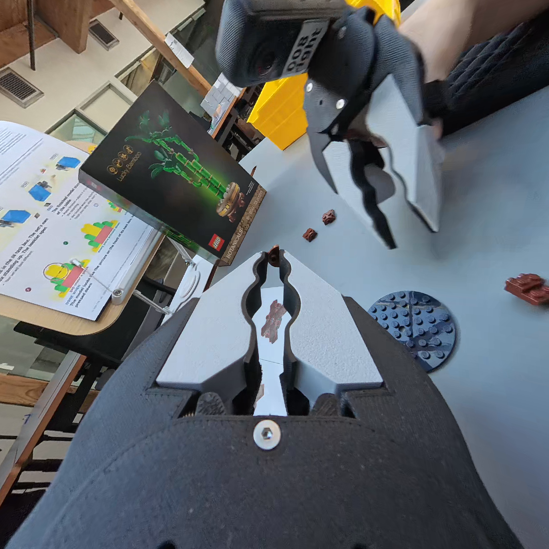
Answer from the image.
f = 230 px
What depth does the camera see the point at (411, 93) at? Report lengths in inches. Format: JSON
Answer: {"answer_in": 5.4}
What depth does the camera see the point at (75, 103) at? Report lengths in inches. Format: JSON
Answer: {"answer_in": 146.8}
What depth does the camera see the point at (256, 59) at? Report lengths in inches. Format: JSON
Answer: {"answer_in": 5.8}
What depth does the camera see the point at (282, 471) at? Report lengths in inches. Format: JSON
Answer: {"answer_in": 1.8}
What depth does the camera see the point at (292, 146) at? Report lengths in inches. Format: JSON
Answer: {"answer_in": 21.1}
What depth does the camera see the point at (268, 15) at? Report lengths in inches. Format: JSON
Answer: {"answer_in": 5.1}
